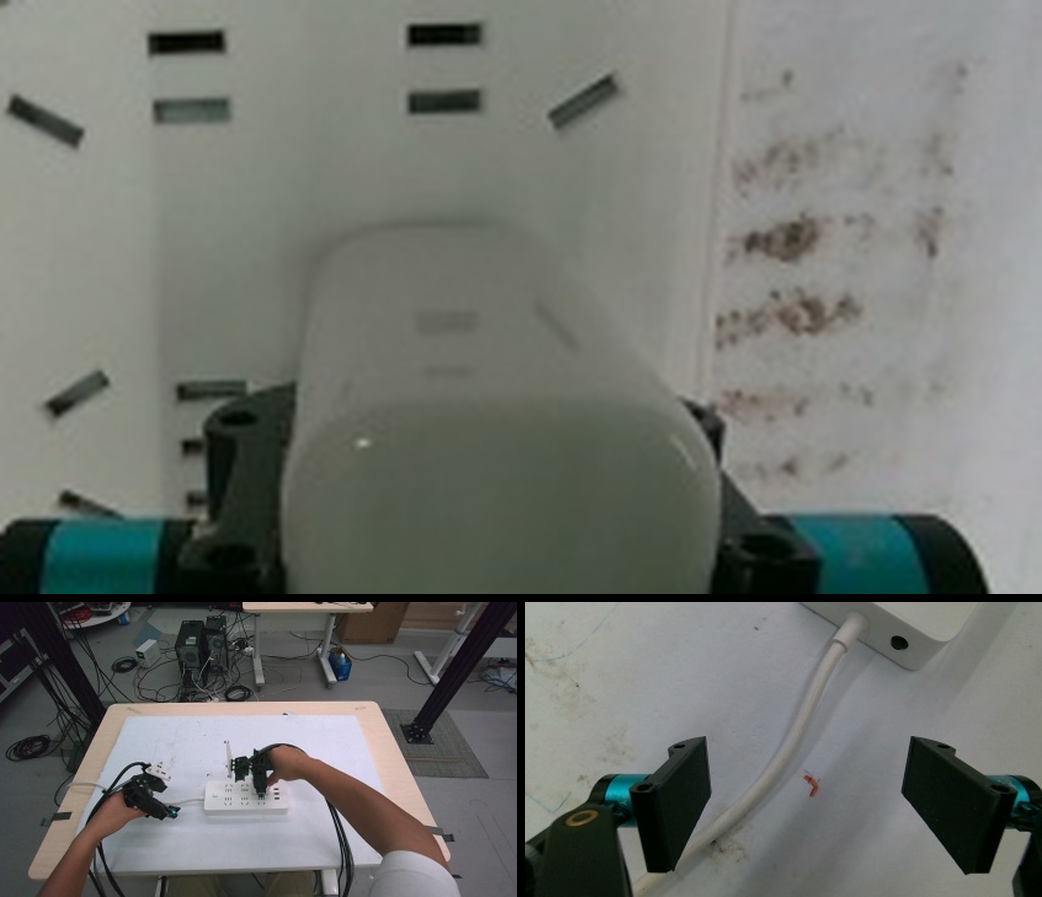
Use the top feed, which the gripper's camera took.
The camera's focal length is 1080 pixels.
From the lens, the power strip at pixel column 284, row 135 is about 0.11 m away.
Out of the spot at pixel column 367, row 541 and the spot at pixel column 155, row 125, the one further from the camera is the spot at pixel column 155, row 125.
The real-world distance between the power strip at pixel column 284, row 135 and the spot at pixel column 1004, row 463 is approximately 0.12 m.
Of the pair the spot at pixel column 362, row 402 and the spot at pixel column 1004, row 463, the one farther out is the spot at pixel column 1004, row 463.
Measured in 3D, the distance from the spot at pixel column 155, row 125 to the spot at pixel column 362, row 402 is 0.05 m.
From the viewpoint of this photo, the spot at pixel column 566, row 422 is 0.07 m away.
